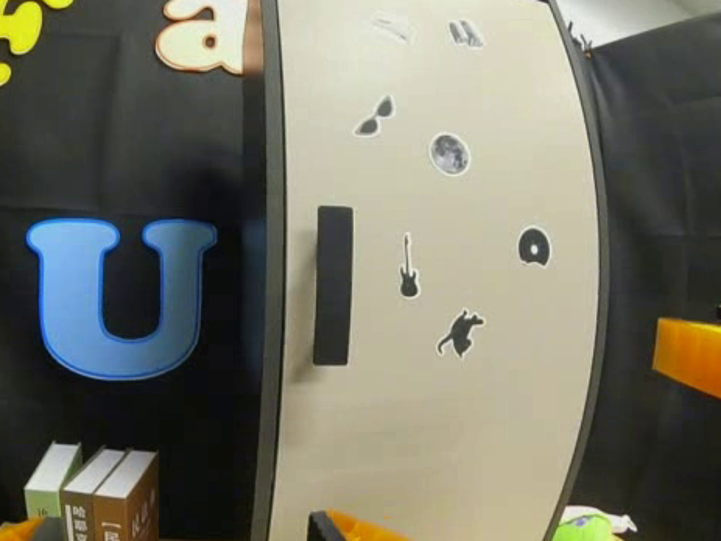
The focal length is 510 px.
From where this photo was taken, how far away is the handle at (334, 286)?
=> 39.5 cm
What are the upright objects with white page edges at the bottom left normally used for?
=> Reading
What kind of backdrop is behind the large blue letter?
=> The blue letter is in front of a plain black backdrop.
Checking: how far is the surface at (66, 335) from my camera right now?
=> 69.1 cm
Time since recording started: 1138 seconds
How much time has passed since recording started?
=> 1138 seconds have passed since recording started.
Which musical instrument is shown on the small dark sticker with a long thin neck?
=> Guitar
